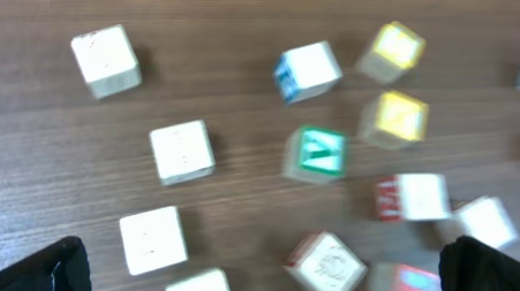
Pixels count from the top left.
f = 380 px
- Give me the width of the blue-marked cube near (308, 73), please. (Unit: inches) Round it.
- About 2in.
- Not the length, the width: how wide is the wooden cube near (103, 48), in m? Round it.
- About 0.03m.
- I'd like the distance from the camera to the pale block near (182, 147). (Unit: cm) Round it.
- About 22cm.
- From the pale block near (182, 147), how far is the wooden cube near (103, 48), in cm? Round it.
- About 8cm.
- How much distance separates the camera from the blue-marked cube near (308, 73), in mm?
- About 254mm.
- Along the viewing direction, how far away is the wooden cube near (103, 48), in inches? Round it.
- About 9in.
